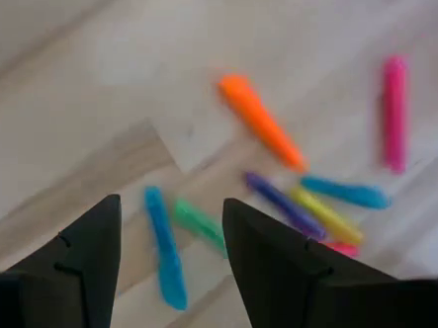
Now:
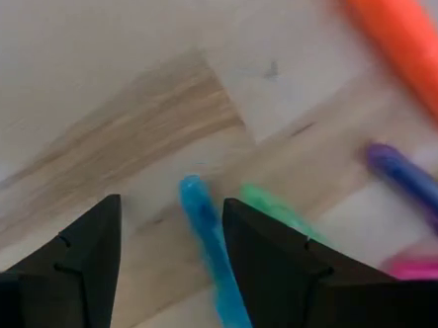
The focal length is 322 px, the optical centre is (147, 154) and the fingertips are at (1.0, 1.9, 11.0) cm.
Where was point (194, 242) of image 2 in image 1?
[149, 234]
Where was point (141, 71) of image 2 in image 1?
[117, 132]
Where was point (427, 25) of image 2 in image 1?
[263, 109]
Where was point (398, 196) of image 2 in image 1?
[267, 204]
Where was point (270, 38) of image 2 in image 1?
[186, 115]
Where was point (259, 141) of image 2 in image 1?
[185, 172]
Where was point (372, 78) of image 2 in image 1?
[242, 136]
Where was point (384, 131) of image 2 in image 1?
[253, 166]
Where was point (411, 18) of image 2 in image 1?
[255, 106]
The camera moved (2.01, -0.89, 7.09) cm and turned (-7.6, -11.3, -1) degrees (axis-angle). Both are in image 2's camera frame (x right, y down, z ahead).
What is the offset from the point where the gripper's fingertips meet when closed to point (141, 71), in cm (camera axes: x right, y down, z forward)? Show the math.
In image 1: (117, 132)
Lens distortion: small
Without the rotation = (117, 132) rotated by (7.6, 11.3, 1) degrees = (182, 88)
Shift in x = 182 - 141 = 41 px
Pixels from centre = 182 - 147 = 35 px
Depth = (focal length * move right - pixels from centre * move ahead) / shift = (322 * 2.01 - 35 * 7.09) / 41 = (647.22 - 248.15) / 41 = 399.07 / 41 = 9.7 cm
Right of the camera = (x - centre x) * depth / focal length = (141 - 147) * 9.7 / 322 = -0.2 cm
Down from the camera = (y - centre y) * depth / focal length = (71 - 154) * 9.7 / 322 = -2.5 cm
Offset = (right, down, depth) - fingertips = (-0.2, -2.5, 9.7) - (1.0, 1.9, 11.0) = (-1.2, -4.4, -1.3) cm
Between the fingers? no
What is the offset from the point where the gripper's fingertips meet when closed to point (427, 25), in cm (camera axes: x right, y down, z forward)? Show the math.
In image 1: (263, 109)
Lens distortion: small
Without the rotation = (263, 109) rotated by (7.6, 11.3, 1) degrees = (348, 60)
Shift in x = 348 - 427 = -79 px
Pixels from centre = 348 - 147 = 201 px
Depth = (focal length * move right - pixels from centre * move ahead) / shift = (322 * 2.01 - 201 * 7.09) / (-79) = (647.22 - 1425.09) / (-79) = -777.87 / (-79) = 9.8 cm
Right of the camera ~ 8.7 cm
Down from the camera ~ -4.1 cm
Offset = (right, down, depth) - fingertips = (8.7, -4.1, 9.8) - (1.0, 1.9, 11.0) = (7.7, -6.0, -1.2) cm
Between the fingers? no
